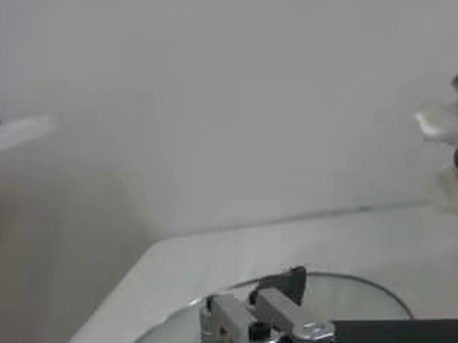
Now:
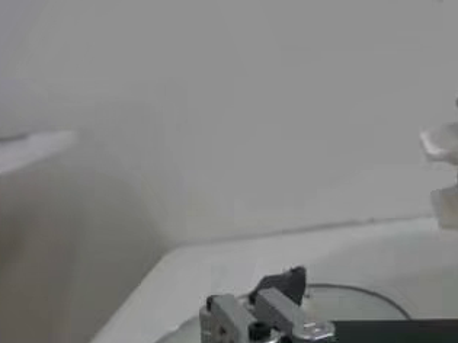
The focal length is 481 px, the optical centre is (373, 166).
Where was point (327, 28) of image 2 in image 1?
[316, 11]
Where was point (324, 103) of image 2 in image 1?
[314, 89]
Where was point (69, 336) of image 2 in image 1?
[53, 331]
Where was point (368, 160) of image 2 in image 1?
[359, 147]
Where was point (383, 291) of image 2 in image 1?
[378, 279]
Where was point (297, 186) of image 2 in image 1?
[286, 175]
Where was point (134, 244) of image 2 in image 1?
[119, 236]
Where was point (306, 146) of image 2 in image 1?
[295, 133]
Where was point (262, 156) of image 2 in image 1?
[250, 144]
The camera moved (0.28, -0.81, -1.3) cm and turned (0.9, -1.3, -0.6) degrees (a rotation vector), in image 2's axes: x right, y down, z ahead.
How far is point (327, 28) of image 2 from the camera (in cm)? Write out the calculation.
Same point in image 1: (316, 11)
Lens distortion: small
With the camera's turn undone = (316, 11) rotated by (-0.9, 1.3, 0.6) degrees = (329, 19)
Shift in y = 19 - 28 = -9 px, too small to triangulate
Estimated depth ~ 67.5 cm
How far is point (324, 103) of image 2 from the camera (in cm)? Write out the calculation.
Same point in image 1: (314, 89)
Lens distortion: small
With the camera's turn undone = (314, 89) rotated by (-0.9, 1.3, 0.6) degrees = (326, 96)
Shift in y = 96 - 103 = -7 px, too small to triangulate
Estimated depth ~ 70.4 cm
